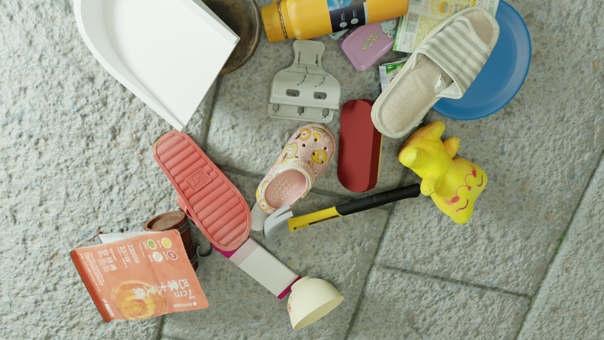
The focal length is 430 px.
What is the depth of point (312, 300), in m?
0.847
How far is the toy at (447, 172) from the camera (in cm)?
83.3
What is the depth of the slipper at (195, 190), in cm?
80.5
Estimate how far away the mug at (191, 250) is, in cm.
83.5
